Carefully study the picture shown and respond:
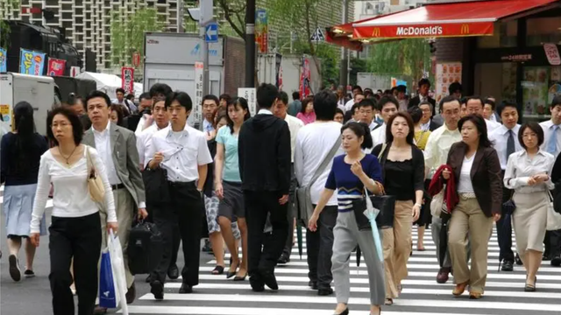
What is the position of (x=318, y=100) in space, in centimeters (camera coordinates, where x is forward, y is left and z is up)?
(1082, -37, 56)

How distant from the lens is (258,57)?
3791cm

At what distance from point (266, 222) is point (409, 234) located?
63.7 inches

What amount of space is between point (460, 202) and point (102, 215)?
11.8ft

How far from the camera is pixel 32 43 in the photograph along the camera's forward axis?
4481 cm

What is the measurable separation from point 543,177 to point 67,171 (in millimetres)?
5207

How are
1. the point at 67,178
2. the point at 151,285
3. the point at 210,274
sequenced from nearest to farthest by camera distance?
the point at 67,178
the point at 151,285
the point at 210,274

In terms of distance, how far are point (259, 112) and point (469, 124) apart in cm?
207

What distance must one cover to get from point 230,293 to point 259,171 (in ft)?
4.17

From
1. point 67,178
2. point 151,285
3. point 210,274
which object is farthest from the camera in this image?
point 210,274

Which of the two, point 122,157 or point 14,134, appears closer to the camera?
point 122,157

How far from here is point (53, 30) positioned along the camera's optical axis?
1954 inches

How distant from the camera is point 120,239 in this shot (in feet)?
32.5

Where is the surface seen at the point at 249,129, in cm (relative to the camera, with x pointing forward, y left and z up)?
(1104, 31, 28)

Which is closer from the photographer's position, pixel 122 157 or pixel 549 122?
pixel 122 157

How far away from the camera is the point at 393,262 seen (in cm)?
1052

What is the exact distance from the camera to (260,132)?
11.0 metres

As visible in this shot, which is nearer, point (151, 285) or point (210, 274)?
point (151, 285)

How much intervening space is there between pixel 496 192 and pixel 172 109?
3.19 m

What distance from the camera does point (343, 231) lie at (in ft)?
31.3

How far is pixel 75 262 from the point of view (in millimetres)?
8531

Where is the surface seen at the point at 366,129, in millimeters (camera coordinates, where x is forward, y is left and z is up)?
(10008, -776, 256)

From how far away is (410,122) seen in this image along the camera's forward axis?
1065 cm
